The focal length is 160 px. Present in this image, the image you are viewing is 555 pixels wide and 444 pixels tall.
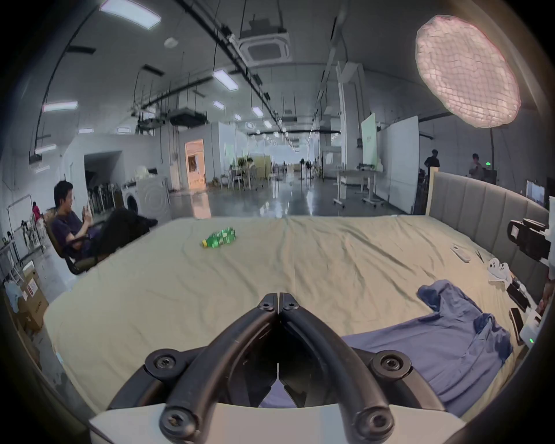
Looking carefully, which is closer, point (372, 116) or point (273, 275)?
point (273, 275)

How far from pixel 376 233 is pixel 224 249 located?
721 mm

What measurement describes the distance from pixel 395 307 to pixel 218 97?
319.18 inches

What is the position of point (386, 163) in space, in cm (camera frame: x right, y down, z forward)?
(251.4, -137.7, 311.2)

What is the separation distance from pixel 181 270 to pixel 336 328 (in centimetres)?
51.2

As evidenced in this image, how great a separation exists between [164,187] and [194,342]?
2659 millimetres

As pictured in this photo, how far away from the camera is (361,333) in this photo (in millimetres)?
271

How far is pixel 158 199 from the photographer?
2.10 metres

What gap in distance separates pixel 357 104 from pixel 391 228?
6.05 meters

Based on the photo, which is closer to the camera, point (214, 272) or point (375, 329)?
point (375, 329)

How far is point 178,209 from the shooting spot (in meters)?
3.72

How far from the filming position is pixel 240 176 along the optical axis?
5.82 metres

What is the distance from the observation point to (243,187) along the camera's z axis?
221.79 inches

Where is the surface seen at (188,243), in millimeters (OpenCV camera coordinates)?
(-430, 100, 715)

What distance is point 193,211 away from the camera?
3484 mm

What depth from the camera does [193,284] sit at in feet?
1.43

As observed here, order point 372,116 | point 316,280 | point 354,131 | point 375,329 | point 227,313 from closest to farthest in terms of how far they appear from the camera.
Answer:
point 375,329 → point 227,313 → point 316,280 → point 372,116 → point 354,131

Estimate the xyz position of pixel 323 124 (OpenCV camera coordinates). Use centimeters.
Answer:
(203.7, -438.5, 630.7)

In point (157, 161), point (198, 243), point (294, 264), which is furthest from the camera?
point (157, 161)

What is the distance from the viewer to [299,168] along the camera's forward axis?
6.72 m

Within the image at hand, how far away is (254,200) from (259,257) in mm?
3463

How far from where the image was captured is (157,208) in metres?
2.10
